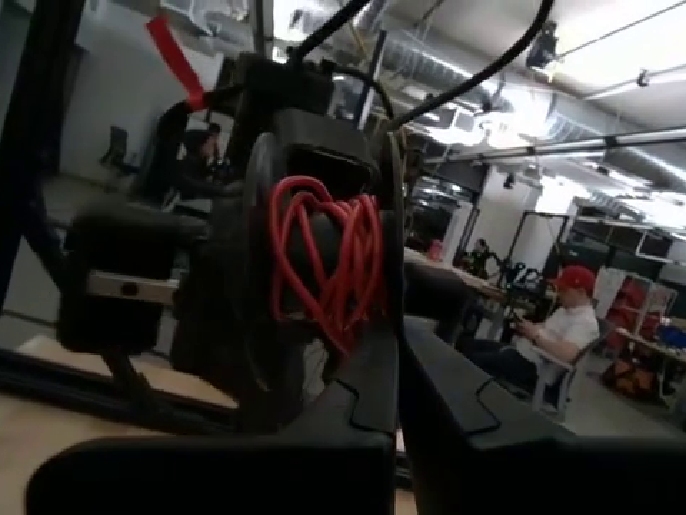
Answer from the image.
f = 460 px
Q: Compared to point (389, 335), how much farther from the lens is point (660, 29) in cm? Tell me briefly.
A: Roughly 314.4 cm.
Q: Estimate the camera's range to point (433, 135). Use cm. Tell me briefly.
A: That's 532.8 cm.
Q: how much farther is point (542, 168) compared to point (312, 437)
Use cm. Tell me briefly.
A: Point (542, 168) is farther by 511.9 cm.
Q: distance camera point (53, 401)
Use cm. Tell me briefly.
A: 57.1 cm from the camera.
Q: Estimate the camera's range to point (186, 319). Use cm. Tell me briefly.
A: Point (186, 319) sits about 19.0 cm away.
